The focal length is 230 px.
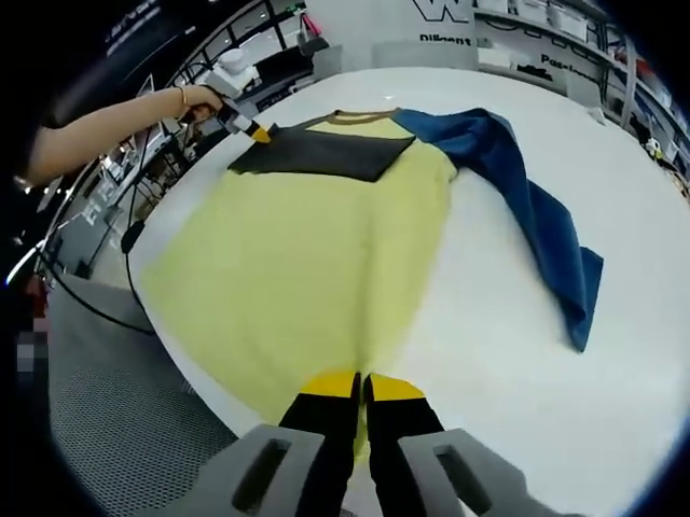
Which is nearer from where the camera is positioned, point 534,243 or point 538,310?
point 538,310

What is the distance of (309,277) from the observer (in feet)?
0.545

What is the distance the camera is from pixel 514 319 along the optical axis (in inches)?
4.55

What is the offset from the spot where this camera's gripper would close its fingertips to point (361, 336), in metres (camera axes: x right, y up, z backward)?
(-0.009, 0.016, -0.004)

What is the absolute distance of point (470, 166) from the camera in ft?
0.642

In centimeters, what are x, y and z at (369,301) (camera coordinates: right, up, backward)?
(0.7, -1.9, -14.2)

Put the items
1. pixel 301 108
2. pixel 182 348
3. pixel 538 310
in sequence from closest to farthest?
pixel 538 310, pixel 182 348, pixel 301 108

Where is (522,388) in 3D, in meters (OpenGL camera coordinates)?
(0.095, -0.068, -0.092)

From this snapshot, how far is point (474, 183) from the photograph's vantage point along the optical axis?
0.185 metres

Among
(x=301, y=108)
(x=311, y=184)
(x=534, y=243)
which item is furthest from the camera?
(x=301, y=108)

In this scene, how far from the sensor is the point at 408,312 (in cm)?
13.4

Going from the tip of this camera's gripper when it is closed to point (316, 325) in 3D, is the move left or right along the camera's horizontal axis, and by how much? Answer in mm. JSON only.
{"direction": "left", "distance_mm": 38}

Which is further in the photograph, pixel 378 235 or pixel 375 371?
pixel 378 235

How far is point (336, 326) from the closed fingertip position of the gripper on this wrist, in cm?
3.4

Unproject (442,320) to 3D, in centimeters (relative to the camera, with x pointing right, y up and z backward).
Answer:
(5.1, -3.0, -12.8)

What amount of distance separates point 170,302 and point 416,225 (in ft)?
0.885

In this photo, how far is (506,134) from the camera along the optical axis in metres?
0.143

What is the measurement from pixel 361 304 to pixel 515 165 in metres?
0.171

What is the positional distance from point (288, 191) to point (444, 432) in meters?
0.254

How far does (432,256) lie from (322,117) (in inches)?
14.57

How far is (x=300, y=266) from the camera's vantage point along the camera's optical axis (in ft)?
0.570

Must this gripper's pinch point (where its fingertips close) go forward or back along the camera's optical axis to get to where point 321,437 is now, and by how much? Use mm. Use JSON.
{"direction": "back", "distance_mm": 73}

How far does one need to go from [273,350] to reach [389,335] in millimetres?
79

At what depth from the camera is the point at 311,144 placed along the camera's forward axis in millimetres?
286

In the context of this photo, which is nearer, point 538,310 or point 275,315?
point 538,310

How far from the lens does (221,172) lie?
34.9cm

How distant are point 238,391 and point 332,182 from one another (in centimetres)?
21.0
